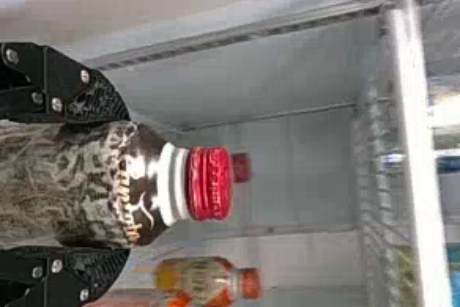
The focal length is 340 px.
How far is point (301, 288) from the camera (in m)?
0.546
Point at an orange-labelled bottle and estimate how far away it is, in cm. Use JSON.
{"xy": [207, 277], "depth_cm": 40.8}
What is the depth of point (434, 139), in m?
0.234
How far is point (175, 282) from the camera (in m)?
0.417
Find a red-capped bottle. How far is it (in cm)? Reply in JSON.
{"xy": [84, 186], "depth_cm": 14.5}
